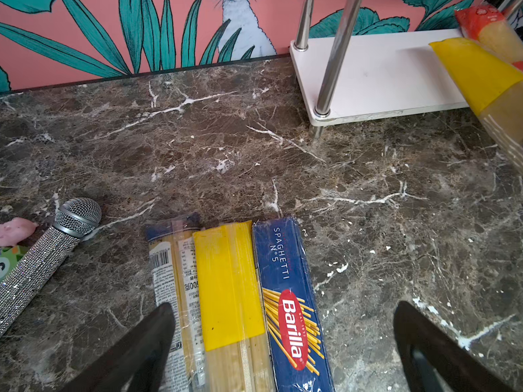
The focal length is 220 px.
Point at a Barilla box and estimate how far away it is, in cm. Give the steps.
Location: (294, 330)
Opposite edges: (265, 313), (314, 303)
Span in pixels = √((314 - 265)² + (313 - 303)²) = 50 px
True span ≈ 6.7 cm
Distance from the camera = focal length · true span / span in pixels = 220 · 6.7 / 50 = 29.5 cm
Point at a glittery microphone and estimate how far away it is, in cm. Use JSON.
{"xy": [79, 215], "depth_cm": 31.1}
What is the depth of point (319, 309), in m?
0.33
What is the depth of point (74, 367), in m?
0.28
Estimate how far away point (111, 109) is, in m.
0.44
